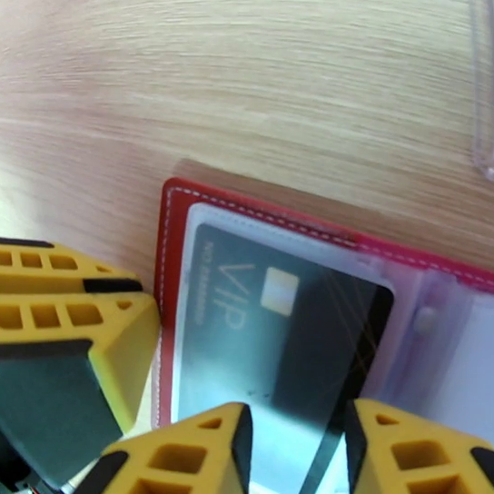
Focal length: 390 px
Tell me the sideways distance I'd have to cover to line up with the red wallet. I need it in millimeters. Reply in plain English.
Something like 2 mm left.
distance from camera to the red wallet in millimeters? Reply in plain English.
I'd say 95 mm.
